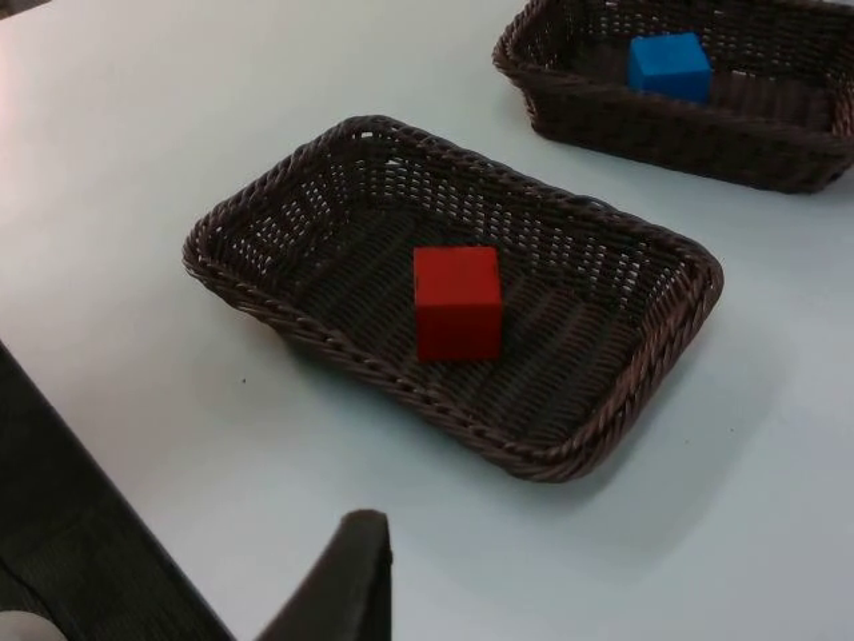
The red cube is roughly 4.9 centimetres across.
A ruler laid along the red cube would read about 6.9 centimetres.
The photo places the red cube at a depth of 46.1 centimetres.
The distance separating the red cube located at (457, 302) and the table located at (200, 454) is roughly 17.2 centimetres.
